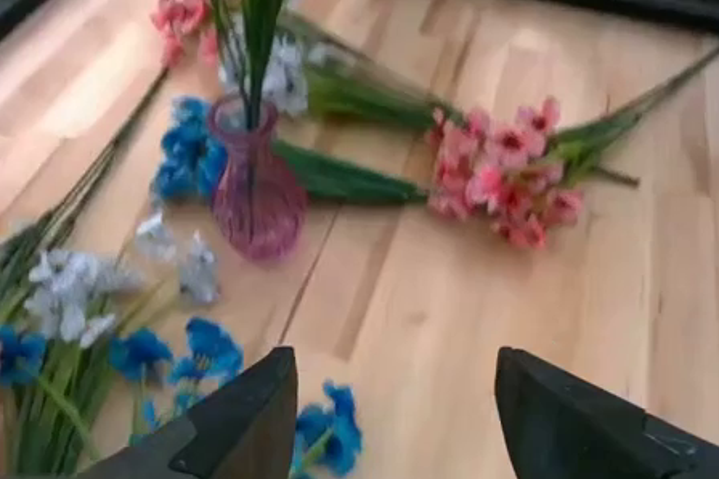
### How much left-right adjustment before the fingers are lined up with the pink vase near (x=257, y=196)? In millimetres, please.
left by 66

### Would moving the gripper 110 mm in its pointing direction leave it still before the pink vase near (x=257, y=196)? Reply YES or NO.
YES

